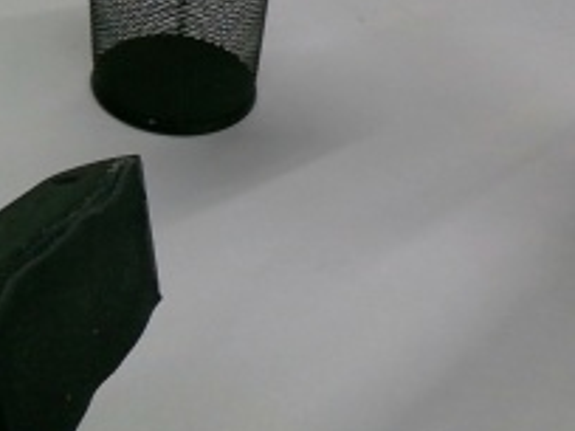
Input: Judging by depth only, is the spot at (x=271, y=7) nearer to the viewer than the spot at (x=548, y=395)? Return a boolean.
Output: False
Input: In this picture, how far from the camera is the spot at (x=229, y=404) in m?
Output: 0.223 m.
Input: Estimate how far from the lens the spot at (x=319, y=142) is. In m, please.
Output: 0.329 m.
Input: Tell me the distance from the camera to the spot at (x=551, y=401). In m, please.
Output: 0.238 m.
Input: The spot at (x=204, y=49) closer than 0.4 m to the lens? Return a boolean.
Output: True
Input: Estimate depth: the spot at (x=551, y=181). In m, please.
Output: 0.337 m.
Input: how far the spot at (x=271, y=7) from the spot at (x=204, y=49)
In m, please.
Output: 0.156 m.
